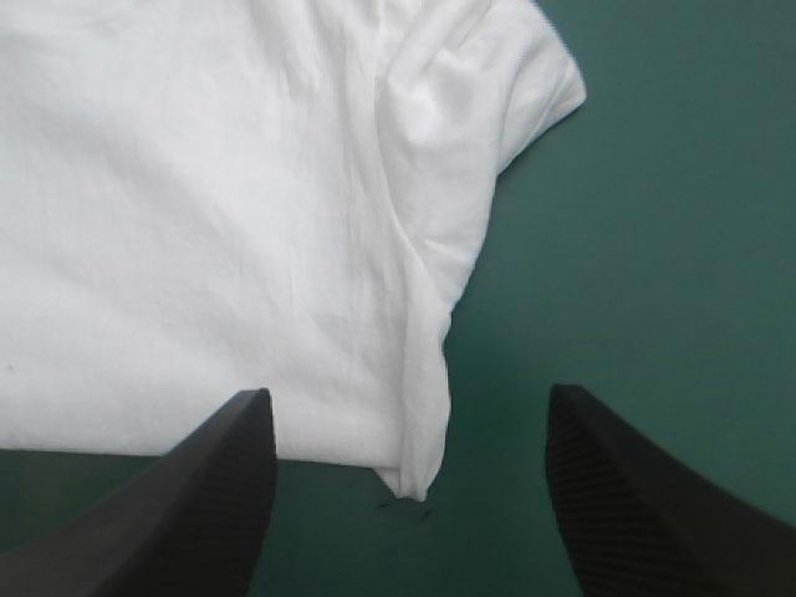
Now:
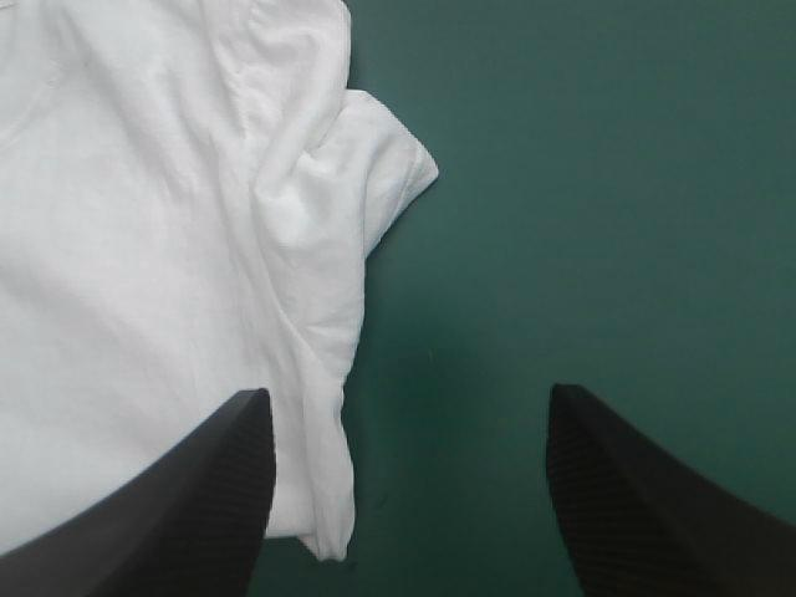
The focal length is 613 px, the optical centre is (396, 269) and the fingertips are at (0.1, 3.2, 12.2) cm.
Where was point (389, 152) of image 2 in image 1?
[539, 59]
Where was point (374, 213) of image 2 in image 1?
[512, 127]
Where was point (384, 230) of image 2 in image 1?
[518, 152]
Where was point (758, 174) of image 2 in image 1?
out of view
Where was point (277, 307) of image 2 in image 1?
[392, 217]
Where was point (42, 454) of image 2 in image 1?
[127, 341]
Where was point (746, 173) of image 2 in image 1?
out of view
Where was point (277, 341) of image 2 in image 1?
[386, 255]
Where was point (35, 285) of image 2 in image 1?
[139, 165]
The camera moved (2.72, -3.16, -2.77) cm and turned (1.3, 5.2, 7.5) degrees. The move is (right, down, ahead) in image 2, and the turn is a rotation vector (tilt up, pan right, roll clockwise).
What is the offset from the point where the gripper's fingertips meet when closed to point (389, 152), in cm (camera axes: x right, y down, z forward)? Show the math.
Same point in image 1: (539, 59)
Lens distortion: small
Without the rotation = (539, 59) rotated by (-1.3, -5.2, -7.5) degrees = (454, 64)
Parallax in y = 64 - 152 = -88 px
Pixels from centre = 64 - 269 = -205 px
Depth = (focal length · move down - pixels from centre · move ahead) / parallax = (613 · (-3.16) - (-205) · (-2.77)) / (-88) = (-1937.08 - 567.85) / (-88) = -2504.93 / (-88) = 28.5 cm
Right of the camera = (x - centre x) · depth / focal length = (389 - 396) · 28.5 / 613 = -0.3 cm
Down from the camera = (y - centre y) · depth / focal length = (152 - 269) · 28.5 / 613 = -5.4 cm
Offset = (right, down, depth) - fingertips = (-0.3, -5.4, 28.5) - (0.1, 3.2, 12.2) = (-0.4, -8.6, 16.3) cm
Between the fingers? no
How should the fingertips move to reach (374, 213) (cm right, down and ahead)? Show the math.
Same point in image 1: (512, 127)
Lens distortion: small
Without the rotation = (512, 127) rotated by (-1.3, -5.2, -7.5) degrees = (437, 133)
Parallax in y = 133 - 213 = -80 px
Pixels from centre = 133 - 269 = -136 px
Depth = (focal length · move down - pixels from centre · move ahead) / parallax = (613 · (-3.16) - (-136) · (-2.77)) / (-80) = (-1937.08 - 376.72) / (-80) = -2313.8 / (-80) = 28.9 cm
Right of the camera = (x - centre x) · depth / focal length = (374 - 396) · 28.9 / 613 = -1.0 cm
Down from the camera = (y - centre y) · depth / focal length = (213 - 269) · 28.9 / 613 = -2.6 cm
Offset = (right, down, depth) - fingertips = (-1.0, -2.6, 28.9) - (0.1, 3.2, 12.2) = (-1.1, -5.8, 16.7) cm
Between the fingers? no
